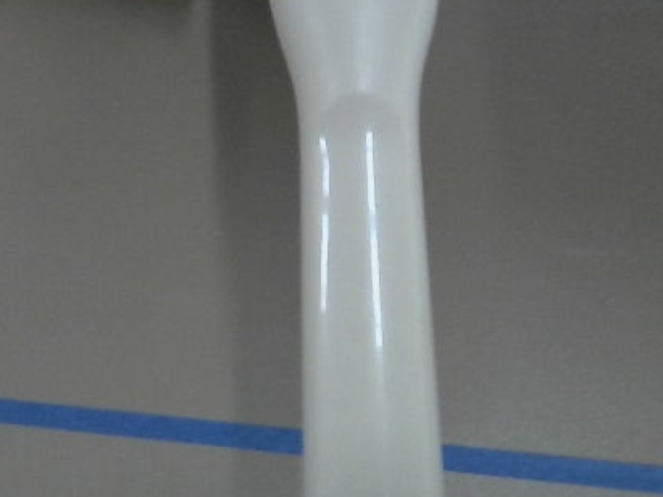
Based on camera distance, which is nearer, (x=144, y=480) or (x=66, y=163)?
(x=66, y=163)

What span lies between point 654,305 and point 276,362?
132mm

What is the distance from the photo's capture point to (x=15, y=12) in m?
0.254

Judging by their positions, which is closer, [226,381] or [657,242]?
[657,242]

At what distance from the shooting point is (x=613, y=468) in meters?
0.271

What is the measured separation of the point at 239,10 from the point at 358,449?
16.9cm

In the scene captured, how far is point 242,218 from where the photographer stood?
0.263 meters

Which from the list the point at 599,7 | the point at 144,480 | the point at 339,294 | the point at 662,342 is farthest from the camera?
the point at 144,480

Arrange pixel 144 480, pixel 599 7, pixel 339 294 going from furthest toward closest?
pixel 144 480, pixel 599 7, pixel 339 294

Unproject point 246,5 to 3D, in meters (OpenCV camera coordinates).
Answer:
(-0.029, -0.082, 0.248)

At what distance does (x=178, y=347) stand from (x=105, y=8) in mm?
123

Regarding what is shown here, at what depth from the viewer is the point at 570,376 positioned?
266 mm

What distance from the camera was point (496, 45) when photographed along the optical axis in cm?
24.5

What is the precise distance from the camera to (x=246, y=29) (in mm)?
250

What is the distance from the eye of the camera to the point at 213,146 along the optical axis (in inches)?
10.20

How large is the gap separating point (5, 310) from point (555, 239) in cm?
20.1

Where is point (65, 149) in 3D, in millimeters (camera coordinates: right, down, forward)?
(-95, -36, 263)

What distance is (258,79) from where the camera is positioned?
9.97 inches

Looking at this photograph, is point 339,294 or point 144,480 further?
point 144,480

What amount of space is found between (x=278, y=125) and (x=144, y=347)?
0.097 m

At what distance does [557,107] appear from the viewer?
248mm

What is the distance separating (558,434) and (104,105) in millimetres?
199

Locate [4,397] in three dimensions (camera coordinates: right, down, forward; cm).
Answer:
(-12.5, 5.7, 28.5)
